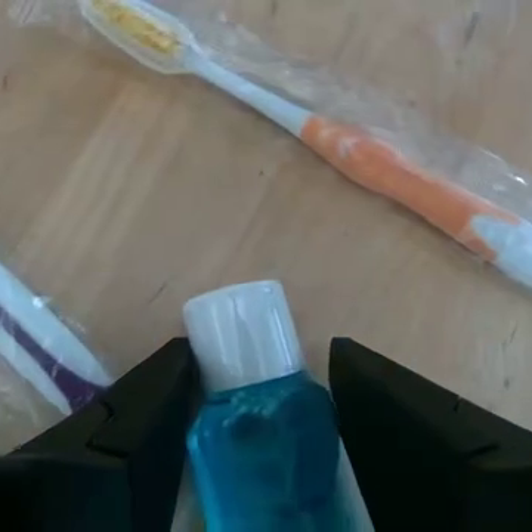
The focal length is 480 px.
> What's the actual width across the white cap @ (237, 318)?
It measures about 0.021 metres.
